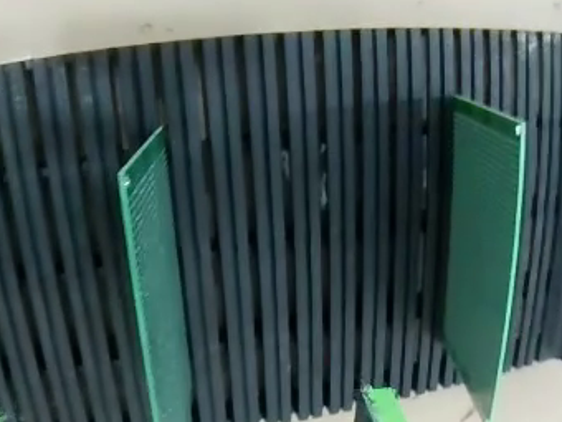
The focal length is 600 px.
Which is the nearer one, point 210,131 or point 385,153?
point 210,131

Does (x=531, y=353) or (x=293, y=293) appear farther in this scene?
(x=531, y=353)

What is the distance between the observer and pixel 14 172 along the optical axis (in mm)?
209

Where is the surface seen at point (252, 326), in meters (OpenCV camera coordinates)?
(-0.012, 0.050, 0.253)

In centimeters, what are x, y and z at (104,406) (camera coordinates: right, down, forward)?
(-7.7, 8.6, 24.7)

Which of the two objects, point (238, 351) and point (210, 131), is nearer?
point (210, 131)

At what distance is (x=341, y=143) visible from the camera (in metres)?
0.245

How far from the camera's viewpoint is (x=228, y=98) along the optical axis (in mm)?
225

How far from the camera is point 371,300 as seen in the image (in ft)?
0.880

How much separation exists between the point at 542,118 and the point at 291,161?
12.7 cm

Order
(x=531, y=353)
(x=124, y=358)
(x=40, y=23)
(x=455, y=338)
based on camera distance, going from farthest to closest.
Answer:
(x=531, y=353)
(x=455, y=338)
(x=124, y=358)
(x=40, y=23)

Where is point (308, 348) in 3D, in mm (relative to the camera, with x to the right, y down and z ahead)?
(13, 62, 267)

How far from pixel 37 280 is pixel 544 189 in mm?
237

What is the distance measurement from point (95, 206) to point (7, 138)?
43mm

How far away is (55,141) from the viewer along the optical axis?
211 millimetres

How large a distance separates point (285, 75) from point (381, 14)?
6.1 cm

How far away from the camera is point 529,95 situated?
10.33 inches

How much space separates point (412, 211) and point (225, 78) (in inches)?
3.93

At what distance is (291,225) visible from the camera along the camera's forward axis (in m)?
0.248

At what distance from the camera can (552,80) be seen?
26.4 centimetres

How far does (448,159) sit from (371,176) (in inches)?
1.50

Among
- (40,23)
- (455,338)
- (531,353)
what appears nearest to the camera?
(40,23)

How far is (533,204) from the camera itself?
0.280 meters
